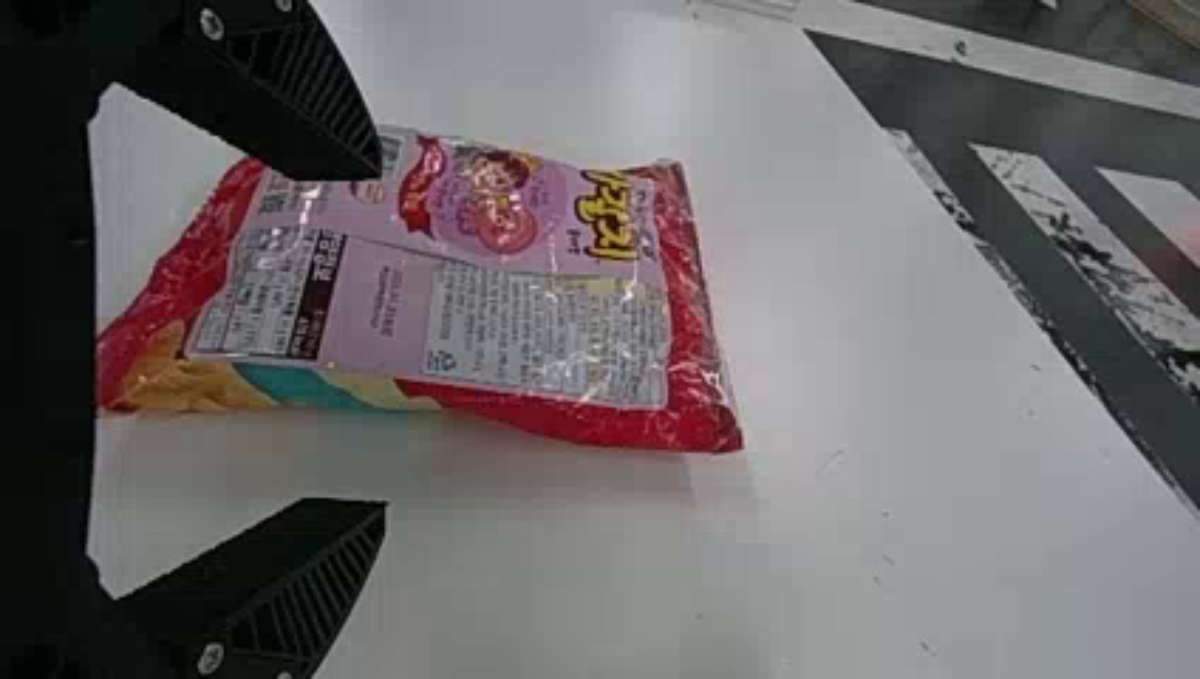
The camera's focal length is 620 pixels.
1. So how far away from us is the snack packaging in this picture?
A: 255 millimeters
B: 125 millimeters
A
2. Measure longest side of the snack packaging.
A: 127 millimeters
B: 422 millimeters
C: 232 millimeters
C
